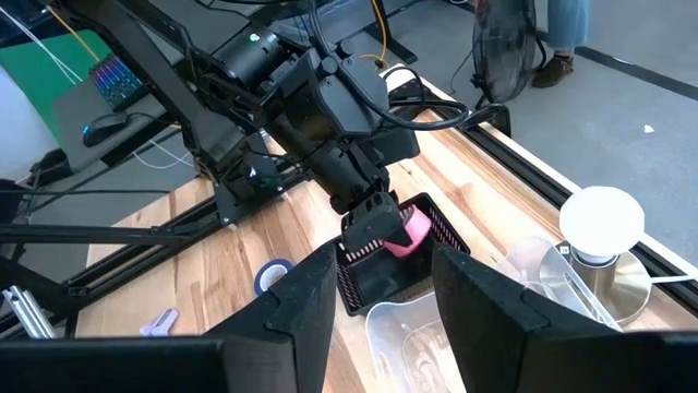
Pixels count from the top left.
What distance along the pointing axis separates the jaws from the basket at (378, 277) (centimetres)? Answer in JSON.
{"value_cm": 29.0}

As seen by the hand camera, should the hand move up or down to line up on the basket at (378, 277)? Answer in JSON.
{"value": "down"}

